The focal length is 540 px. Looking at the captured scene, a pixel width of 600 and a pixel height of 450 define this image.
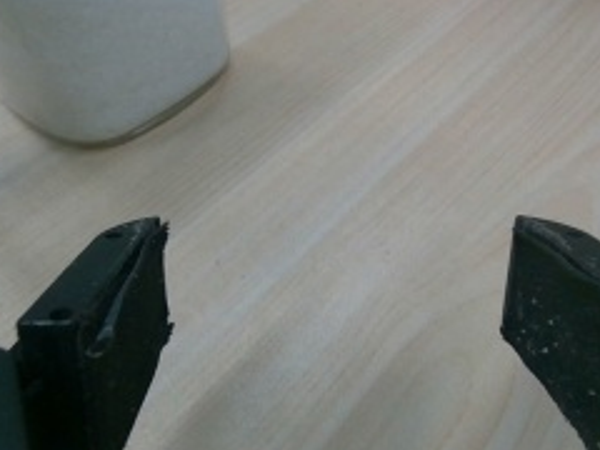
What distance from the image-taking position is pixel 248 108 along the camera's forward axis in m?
0.18

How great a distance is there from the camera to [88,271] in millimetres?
78

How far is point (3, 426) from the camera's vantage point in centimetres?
5.6

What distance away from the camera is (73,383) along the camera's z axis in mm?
66

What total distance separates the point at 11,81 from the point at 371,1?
0.473 ft

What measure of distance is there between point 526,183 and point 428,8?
9.8 centimetres

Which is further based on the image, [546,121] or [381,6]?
[381,6]

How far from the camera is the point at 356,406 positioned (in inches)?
4.90

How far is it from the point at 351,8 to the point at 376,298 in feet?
0.45

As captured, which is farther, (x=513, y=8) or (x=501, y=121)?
(x=513, y=8)

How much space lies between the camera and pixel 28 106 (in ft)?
0.55

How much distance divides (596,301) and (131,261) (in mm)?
67

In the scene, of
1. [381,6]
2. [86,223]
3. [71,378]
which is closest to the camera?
[71,378]

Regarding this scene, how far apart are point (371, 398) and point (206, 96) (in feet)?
0.38

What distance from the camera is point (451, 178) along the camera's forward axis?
167 millimetres

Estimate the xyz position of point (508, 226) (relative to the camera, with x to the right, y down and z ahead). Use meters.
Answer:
(0.060, 0.000, 0.157)

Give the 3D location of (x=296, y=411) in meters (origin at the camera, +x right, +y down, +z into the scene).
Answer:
(-0.001, 0.042, 0.123)

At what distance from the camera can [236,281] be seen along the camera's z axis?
0.471 feet

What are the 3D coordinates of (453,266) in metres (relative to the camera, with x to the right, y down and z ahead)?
(0.042, 0.011, 0.148)

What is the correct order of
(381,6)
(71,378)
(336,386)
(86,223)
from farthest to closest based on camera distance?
(381,6) → (86,223) → (336,386) → (71,378)

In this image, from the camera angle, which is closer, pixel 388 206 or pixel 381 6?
pixel 388 206

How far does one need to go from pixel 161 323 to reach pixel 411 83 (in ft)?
0.45

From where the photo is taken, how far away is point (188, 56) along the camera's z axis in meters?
0.17
